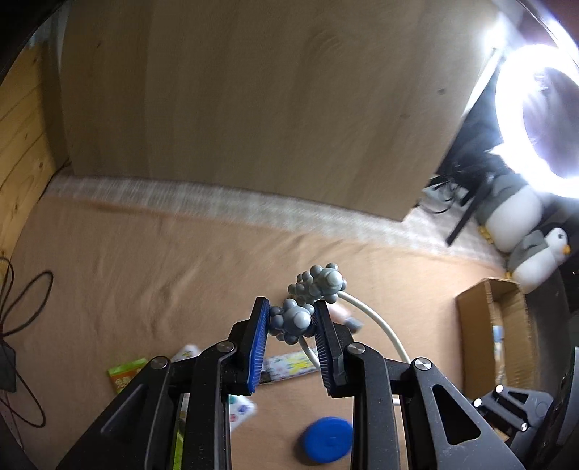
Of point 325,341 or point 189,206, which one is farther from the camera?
point 189,206

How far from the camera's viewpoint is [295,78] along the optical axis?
17.0 centimetres

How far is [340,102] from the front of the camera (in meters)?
0.188

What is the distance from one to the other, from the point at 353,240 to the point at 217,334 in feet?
0.674

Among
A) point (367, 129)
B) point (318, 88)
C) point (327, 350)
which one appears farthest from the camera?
point (367, 129)

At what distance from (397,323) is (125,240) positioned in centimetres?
34.6

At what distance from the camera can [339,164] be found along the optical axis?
24.4 centimetres

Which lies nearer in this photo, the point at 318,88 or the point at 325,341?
the point at 325,341

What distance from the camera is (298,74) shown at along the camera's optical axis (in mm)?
166

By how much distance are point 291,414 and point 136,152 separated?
1.121ft

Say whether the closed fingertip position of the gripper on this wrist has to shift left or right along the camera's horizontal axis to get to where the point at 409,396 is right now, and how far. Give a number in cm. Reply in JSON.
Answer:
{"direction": "right", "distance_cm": 4.4}

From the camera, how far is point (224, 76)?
16.3 centimetres

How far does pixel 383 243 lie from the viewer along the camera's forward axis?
0.303m

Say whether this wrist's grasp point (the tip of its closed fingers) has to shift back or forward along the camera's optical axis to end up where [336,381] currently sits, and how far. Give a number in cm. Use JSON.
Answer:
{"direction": "back", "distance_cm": 6.3}

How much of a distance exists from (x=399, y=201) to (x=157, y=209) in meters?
0.325

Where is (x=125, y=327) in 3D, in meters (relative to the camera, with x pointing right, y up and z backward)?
(-0.168, -0.082, -0.169)

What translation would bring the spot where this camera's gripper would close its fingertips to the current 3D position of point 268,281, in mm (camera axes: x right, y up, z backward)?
(-23, -2, -104)

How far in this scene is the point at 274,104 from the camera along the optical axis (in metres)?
0.190

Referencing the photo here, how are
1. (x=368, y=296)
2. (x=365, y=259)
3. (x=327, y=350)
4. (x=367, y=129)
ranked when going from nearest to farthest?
1. (x=327, y=350)
2. (x=367, y=129)
3. (x=368, y=296)
4. (x=365, y=259)

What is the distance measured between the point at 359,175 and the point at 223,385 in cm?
25.8

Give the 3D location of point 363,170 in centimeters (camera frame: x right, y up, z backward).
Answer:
(8.8, 9.3, -24.9)

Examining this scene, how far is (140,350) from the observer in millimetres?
164

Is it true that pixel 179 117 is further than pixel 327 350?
Yes

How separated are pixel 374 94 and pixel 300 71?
7.8 cm

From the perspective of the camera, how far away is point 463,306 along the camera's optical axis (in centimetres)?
25.2

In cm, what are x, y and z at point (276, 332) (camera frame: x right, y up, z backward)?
(-0.8, -4.8, -11.8)

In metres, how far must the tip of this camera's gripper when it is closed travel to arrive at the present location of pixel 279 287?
0.105
